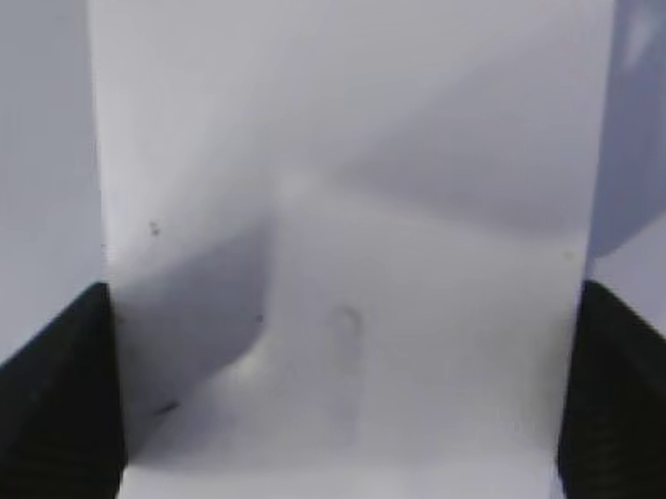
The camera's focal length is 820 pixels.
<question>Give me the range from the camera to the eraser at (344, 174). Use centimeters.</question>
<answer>10</answer>
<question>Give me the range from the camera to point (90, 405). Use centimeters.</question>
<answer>10</answer>
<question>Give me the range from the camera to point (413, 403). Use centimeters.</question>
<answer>11</answer>
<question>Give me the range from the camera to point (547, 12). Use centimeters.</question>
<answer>9</answer>
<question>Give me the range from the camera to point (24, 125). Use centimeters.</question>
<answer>14</answer>
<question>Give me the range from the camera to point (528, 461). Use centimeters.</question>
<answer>12</answer>
